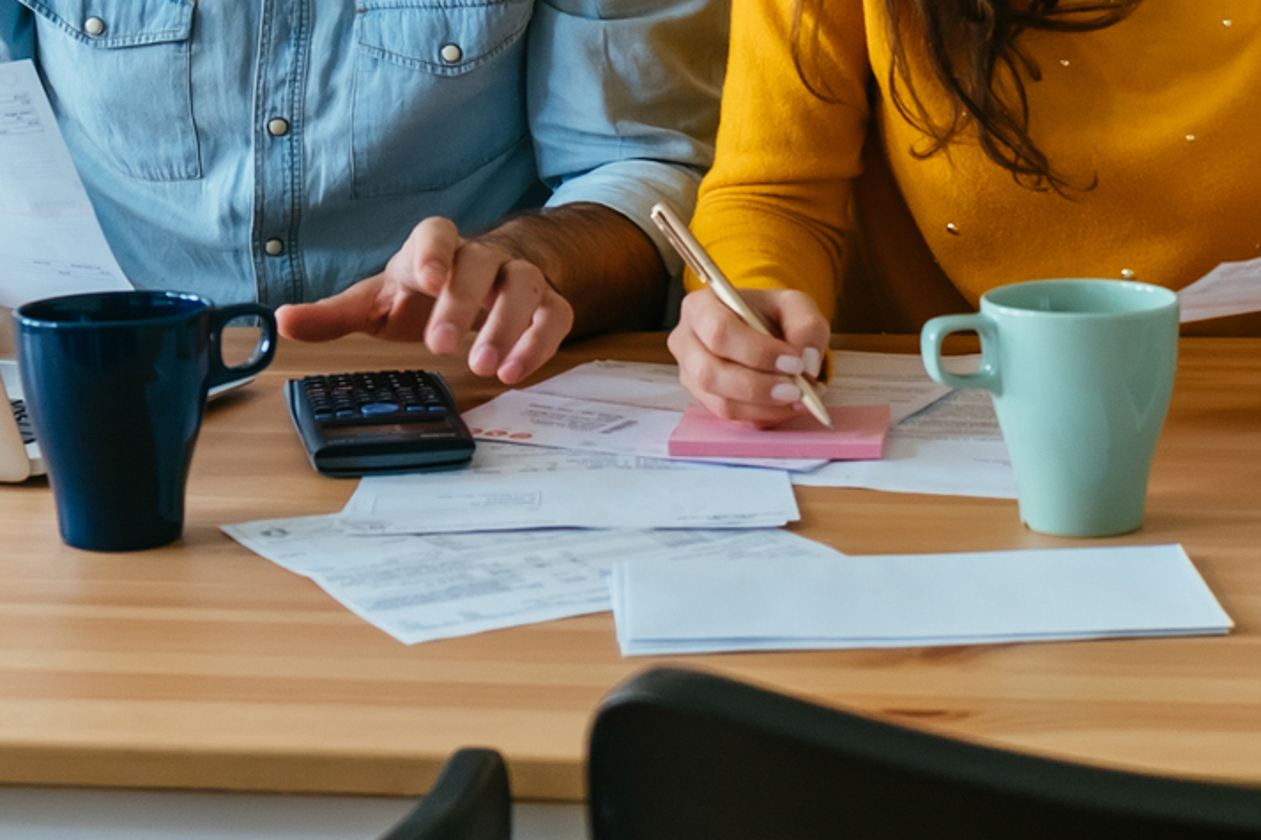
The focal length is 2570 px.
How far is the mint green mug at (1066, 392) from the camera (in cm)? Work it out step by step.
Endpoints: (922, 366), (1176, 366)
True size ≈ 10.0 cm
Size in the image = 1176 - 922 = 254 px
Depth = focal length * true size / size in the image = 2570 * 10.0 / 254 = 101.2 cm
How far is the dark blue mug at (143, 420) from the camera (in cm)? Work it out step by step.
Endpoints: (140, 290), (140, 549)
True size ≈ 10.3 cm
Size in the image = 549 - 290 = 259 px
Depth = focal length * true size / size in the image = 2570 * 10.3 / 259 = 102.2 cm
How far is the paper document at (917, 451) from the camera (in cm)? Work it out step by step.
Endpoints: (797, 474), (1014, 485)
True size ≈ 9.8 cm
Size in the image = sqrt((1014 - 797)^2 + (485 - 474)^2) = 217 px
Depth = focal length * true size / size in the image = 2570 * 9.8 / 217 = 116.1 cm
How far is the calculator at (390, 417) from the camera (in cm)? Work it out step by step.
Endpoints: (295, 427), (460, 416)
True size ≈ 7.7 cm
Size in the image = sqrt((460 - 295)^2 + (427 - 416)^2) = 165 px
Depth = focal length * true size / size in the image = 2570 * 7.7 / 165 = 119.9 cm
